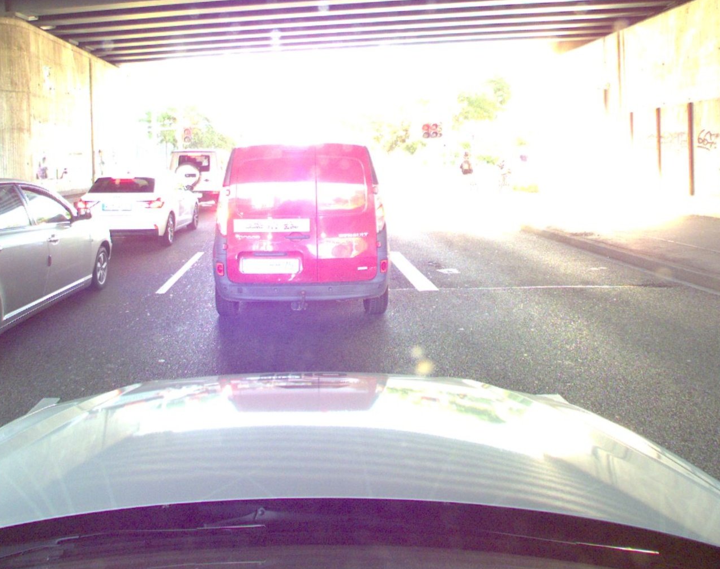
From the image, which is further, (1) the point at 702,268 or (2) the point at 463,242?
(2) the point at 463,242

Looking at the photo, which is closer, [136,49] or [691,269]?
[691,269]

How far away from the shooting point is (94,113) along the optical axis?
50.4 feet

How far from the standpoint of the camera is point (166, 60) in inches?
701

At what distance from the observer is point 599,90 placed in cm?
1542

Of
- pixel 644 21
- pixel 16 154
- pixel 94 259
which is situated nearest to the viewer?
pixel 94 259

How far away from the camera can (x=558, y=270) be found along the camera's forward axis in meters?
8.07

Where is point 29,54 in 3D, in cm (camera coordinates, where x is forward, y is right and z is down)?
(1131, -779, -519)

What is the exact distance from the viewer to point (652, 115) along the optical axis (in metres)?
13.7

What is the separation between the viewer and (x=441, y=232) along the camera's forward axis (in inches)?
474

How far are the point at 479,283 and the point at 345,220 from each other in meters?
2.67

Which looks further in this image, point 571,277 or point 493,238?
point 493,238

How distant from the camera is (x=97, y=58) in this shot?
16982 millimetres

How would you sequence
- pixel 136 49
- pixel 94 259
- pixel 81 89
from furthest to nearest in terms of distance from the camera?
pixel 136 49
pixel 81 89
pixel 94 259

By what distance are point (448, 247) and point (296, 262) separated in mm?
5305

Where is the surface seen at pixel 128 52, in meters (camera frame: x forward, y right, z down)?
(16.23, -7.64, -7.37)

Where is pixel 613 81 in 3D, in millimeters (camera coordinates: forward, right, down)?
(14963, 6787, -5431)

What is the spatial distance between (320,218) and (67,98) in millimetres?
12019

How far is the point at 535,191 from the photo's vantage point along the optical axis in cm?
2055

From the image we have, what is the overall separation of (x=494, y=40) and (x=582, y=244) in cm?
1025

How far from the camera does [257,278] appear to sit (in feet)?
17.0

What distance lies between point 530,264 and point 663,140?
287 inches

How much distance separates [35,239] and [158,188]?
537 cm
